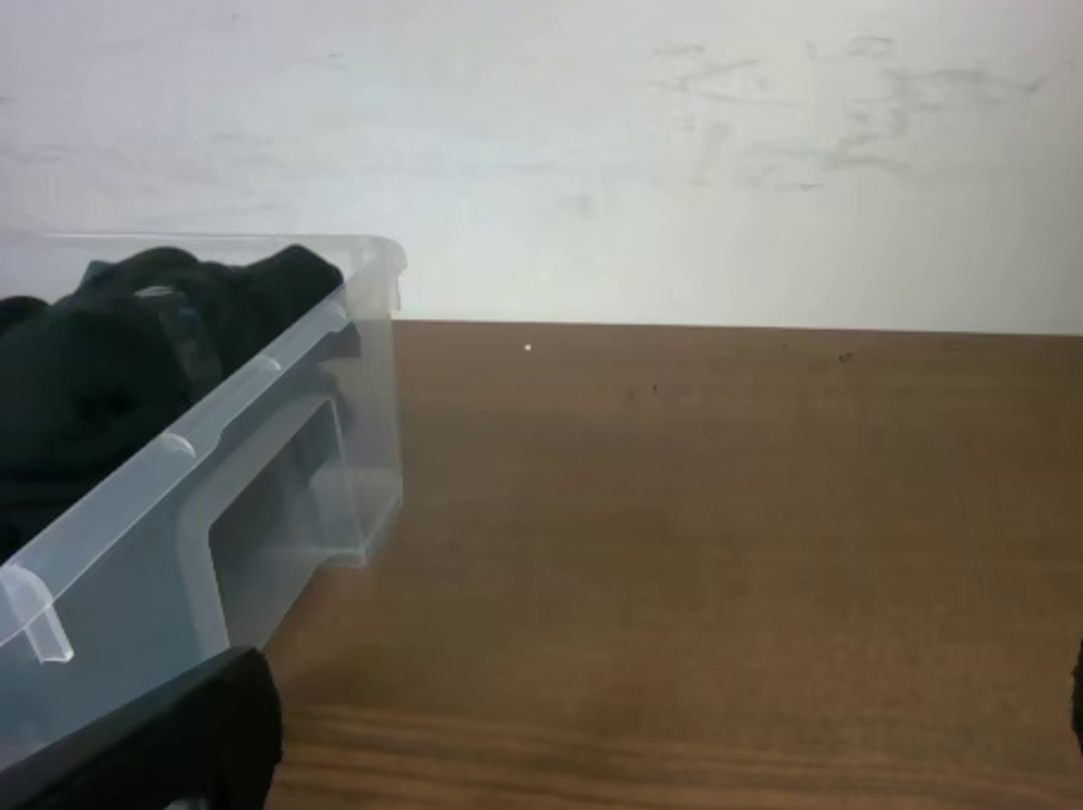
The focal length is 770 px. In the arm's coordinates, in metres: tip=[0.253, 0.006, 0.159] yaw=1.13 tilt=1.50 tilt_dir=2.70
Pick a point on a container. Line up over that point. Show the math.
Container: at (162, 576)
Going straight down, the gripper lands: below the picture
Error right in the picture ≈ -0.144 m
Error up in the picture ≈ 0.107 m
Picture right, in the arm's axes = (cos(yaw), sin(yaw)) = (cos(1.13), sin(1.13)) = (0.427, 0.904)
Picture up, in the arm's axes = (-sin(yaw), cos(yaw)) = (-0.904, 0.427)
Move = error right × picture right + error up × picture up = -0.144 × (0.427, 0.904) + 0.107 × (-0.904, 0.427) = (-0.158, -0.084) m
New position = tip + move = (0.253, 0.006) + (-0.158, -0.084) = (0.095, -0.078) m
Distance to move = √((-0.158)² + (-0.084)²) = 0.179 m
Lined up already (within 0.02 m)? 0.179 ≥ 0.02, so no
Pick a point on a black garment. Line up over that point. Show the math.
Black garment: at (24, 425)
Going straight down, the gripper lands: below the picture
Error right in the picture ≈ -0.183 m
Error up in the picture ≈ 0.125 m
Picture right, in the arm's axes = (cos(yaw), sin(yaw)) = (cos(1.13), sin(1.13)) = (0.427, 0.904)
Picture up, in the arm's axes = (-sin(yaw), cos(yaw)) = (-0.904, 0.427)
Move = error right × picture right + error up × picture up = -0.183 × (0.427, 0.904) + 0.125 × (-0.904, 0.427) = (-0.191, -0.112) m
New position = tip + move = (0.253, 0.006) + (-0.191, -0.112) = (0.062, -0.106) m
Distance to move = √((-0.191)² + (-0.112)²) = 0.221 m
Lined up already (within 0.02 m)? 0.221 ≥ 0.02, so no
